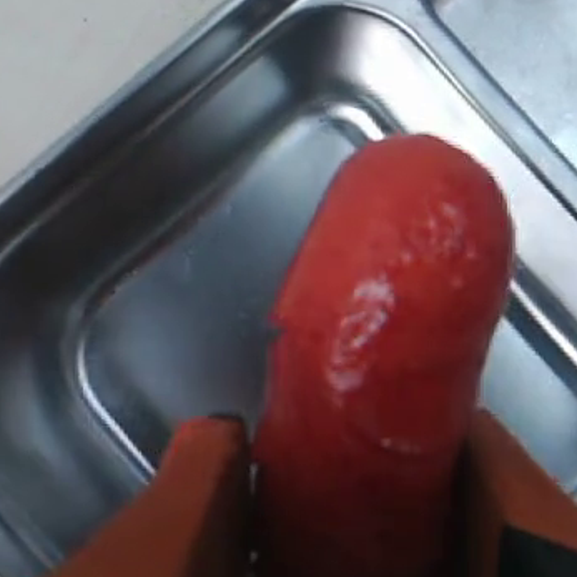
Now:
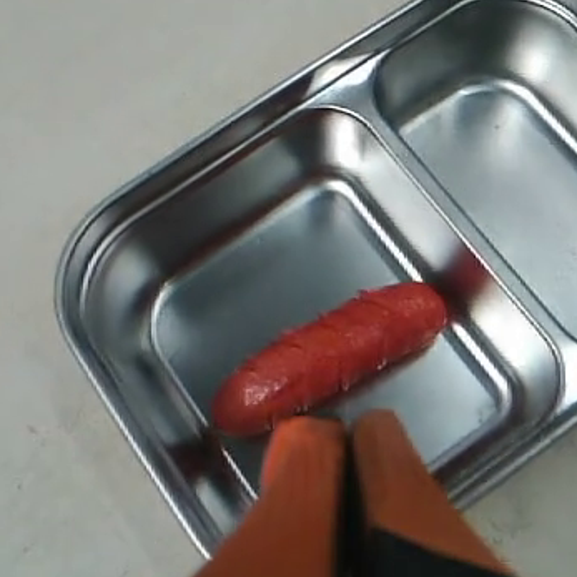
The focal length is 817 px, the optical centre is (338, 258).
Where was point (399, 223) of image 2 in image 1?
hidden
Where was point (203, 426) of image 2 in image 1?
hidden
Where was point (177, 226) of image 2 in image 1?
[99, 224]
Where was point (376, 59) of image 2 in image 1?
out of view
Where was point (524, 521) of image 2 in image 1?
out of view
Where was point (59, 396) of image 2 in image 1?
out of view
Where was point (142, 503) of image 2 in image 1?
out of view
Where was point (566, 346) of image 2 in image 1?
out of view
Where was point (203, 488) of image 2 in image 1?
out of view
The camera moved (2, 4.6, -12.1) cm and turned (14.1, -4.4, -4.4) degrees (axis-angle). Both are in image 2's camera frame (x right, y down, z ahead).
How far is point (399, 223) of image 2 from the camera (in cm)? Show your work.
Match in image 1: hidden, so can't triangulate
Depth: about 32.4 cm
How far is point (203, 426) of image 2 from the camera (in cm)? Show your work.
Match in image 1: hidden, so can't triangulate
Depth: about 30.7 cm
